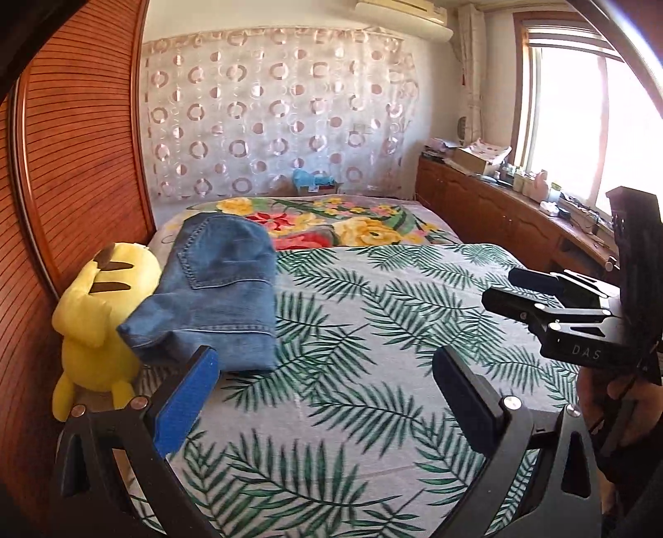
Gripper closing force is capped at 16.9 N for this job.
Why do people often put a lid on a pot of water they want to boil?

To keep the heat in

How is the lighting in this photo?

Daylight fills the room, and the window is overexposed to white.

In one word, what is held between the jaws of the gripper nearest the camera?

Nothing

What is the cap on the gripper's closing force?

The closing force is capped at 16.9 N.

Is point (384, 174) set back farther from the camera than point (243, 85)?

yes

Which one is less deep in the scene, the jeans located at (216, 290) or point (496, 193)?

the jeans located at (216, 290)

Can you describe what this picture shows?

A bedroom seen from a gripper's camera, with folded denim and a yellow plush toy on a bed, and a cabinet under a bright window.

